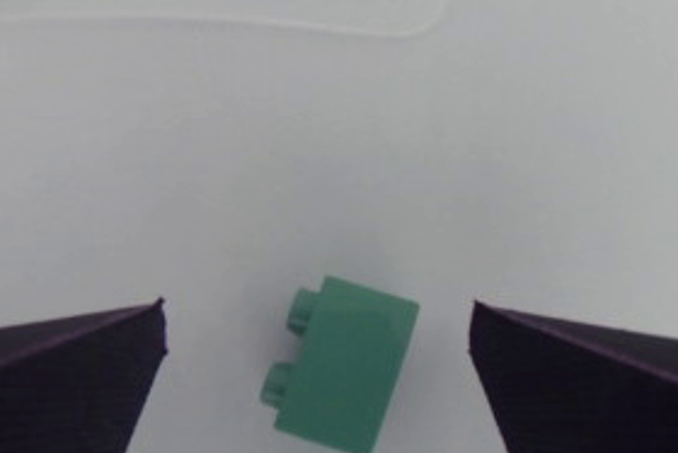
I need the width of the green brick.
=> 2.0 cm
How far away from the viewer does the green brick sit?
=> 9.9 cm
